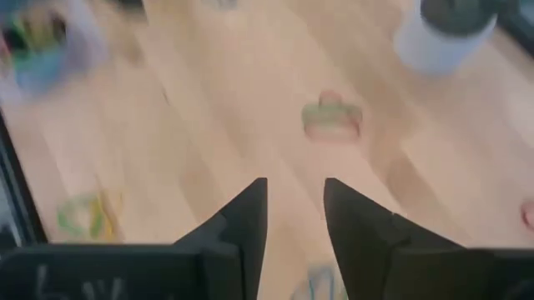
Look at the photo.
Give me the in-plane correction for aiming the gripper at the white plant pot seen at column 432, row 52.
=> 206 millimetres to the right and 50 millimetres up
what is distance of the white plant pot seen at column 432, row 52 to the camera
=> 350 millimetres
